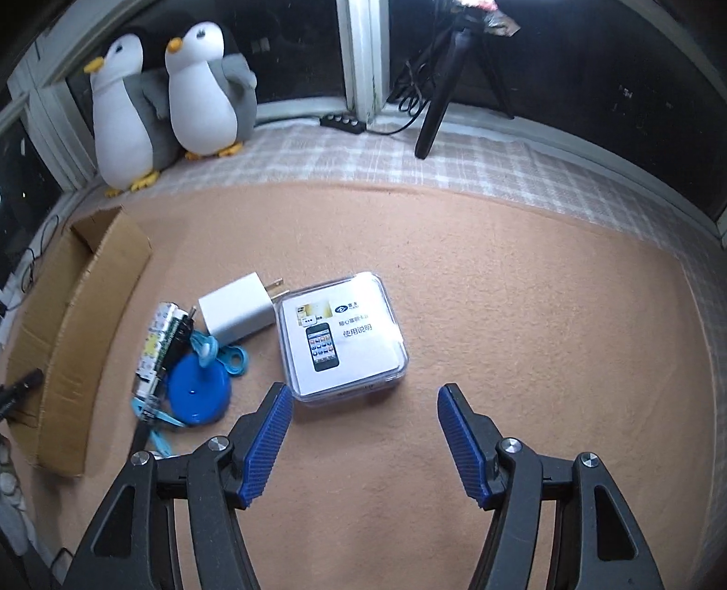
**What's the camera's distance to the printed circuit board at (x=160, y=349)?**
17.6cm

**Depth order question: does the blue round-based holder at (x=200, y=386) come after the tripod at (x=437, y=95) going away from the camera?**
No

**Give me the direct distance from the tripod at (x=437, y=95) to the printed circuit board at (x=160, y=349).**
34.9cm

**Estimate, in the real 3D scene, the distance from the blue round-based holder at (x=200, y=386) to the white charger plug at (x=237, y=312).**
5.6cm

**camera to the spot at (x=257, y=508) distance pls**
13.0cm

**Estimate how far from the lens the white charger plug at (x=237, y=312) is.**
17.1cm

